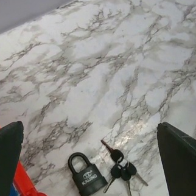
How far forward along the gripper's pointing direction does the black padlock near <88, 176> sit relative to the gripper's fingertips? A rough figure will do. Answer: 10 centimeters
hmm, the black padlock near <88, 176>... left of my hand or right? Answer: left
